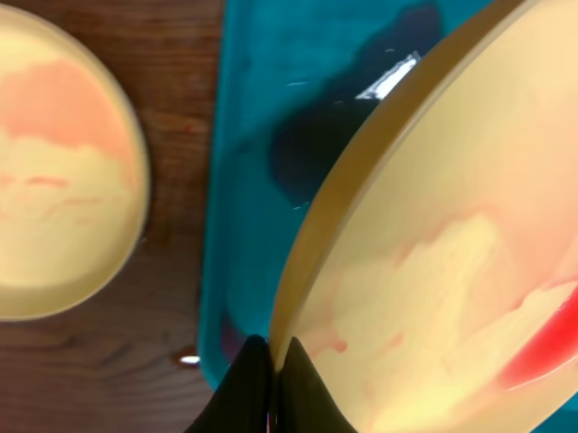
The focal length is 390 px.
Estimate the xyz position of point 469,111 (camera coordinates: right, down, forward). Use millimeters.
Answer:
(45, -26, 99)

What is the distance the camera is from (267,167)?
249 mm

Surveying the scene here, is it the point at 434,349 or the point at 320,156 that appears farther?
the point at 320,156

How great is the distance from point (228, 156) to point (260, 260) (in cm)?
7.1

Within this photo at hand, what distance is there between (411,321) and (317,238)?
0.199 feet

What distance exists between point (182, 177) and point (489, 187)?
185mm

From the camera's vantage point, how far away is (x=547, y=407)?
6.99 inches

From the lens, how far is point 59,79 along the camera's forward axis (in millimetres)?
227

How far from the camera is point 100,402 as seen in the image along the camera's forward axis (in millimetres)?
276

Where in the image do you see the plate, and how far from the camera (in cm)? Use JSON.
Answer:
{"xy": [464, 277], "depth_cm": 13.0}

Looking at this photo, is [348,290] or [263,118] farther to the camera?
[263,118]

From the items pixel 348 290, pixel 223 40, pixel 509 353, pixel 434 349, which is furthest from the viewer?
pixel 223 40

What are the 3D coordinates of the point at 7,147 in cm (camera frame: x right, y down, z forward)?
(-17.6, -4.3, 23.6)

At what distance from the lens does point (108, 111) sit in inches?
8.93

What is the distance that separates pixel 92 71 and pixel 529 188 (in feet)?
0.733

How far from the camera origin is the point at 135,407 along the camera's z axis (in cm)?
27.8

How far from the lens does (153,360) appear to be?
27.2 cm

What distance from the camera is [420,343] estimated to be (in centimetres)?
13.3
